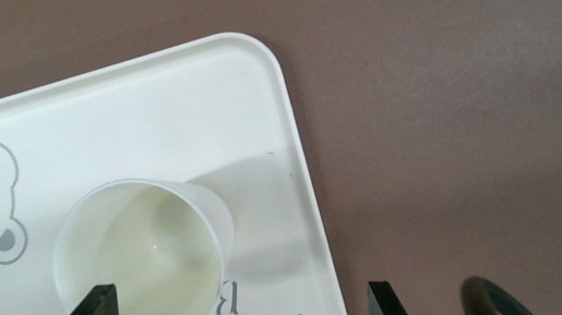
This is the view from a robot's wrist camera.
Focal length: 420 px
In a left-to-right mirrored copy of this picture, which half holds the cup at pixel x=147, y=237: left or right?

Right.

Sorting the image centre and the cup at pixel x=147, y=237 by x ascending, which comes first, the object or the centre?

The object.

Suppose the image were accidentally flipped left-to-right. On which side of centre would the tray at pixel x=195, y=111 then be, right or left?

Right.

